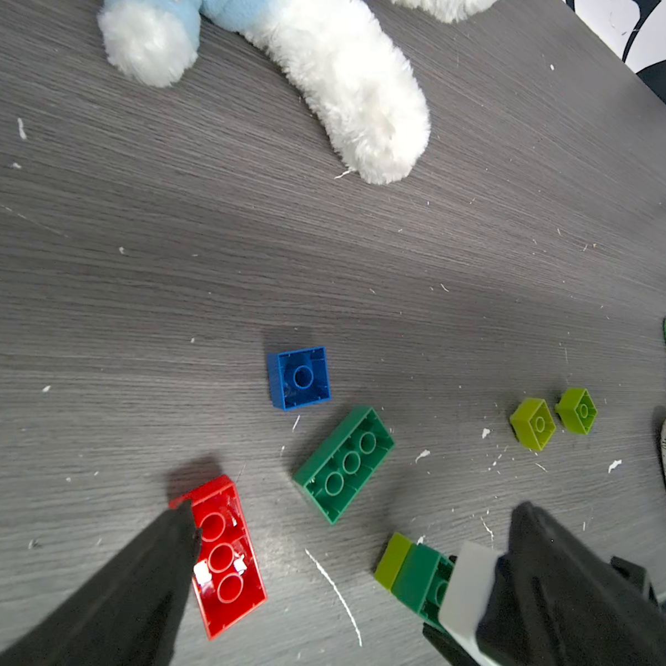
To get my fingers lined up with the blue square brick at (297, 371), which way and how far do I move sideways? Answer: Left: 2.9 cm.
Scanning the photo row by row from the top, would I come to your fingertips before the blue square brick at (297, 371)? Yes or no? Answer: No.
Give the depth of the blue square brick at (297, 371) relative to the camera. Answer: Roughly 22.9 cm.
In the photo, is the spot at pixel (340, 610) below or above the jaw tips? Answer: Below.
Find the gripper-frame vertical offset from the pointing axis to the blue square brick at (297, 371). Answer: Down: 4.1 cm.
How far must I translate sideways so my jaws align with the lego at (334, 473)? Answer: Left: 0.7 cm.
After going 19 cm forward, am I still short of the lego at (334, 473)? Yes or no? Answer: No.
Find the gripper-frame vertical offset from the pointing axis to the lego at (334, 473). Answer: Down: 9.1 cm.
